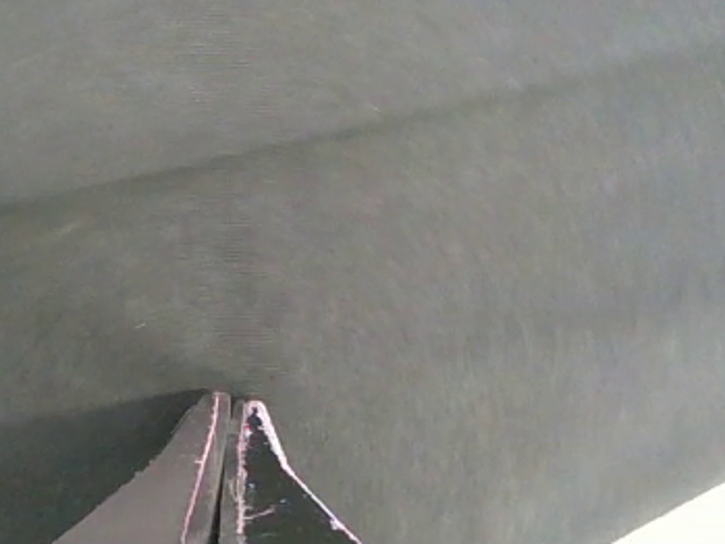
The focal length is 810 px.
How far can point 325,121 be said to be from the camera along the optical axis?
0.152m

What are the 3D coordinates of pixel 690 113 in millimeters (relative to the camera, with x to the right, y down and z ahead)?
(75, -36, 195)

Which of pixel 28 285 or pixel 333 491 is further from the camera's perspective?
pixel 333 491

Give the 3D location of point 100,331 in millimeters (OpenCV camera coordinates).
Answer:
(-45, 10, 134)

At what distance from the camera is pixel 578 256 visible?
7.09 inches

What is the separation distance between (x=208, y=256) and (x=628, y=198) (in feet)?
0.319

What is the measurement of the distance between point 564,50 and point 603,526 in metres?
0.106

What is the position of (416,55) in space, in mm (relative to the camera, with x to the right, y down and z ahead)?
(10, -42, 160)

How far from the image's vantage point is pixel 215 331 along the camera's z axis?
14.4 centimetres

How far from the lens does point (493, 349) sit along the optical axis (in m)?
0.170

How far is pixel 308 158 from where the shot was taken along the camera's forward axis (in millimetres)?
151

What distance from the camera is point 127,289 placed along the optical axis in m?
0.136

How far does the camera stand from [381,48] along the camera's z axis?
15.6 centimetres

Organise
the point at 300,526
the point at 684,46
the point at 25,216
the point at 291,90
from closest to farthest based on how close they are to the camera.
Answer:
1. the point at 300,526
2. the point at 25,216
3. the point at 291,90
4. the point at 684,46

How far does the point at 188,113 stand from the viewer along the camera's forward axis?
13.8 cm

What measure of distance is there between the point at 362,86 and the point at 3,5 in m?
0.066

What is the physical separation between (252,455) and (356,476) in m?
0.052

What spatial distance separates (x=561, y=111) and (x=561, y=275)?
0.115ft

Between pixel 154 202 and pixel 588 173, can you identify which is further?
pixel 588 173

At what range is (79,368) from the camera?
13.3cm

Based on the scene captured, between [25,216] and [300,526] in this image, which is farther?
[25,216]

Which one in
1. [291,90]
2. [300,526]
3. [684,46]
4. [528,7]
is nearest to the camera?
[300,526]

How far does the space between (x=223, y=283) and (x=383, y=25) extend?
2.28 inches
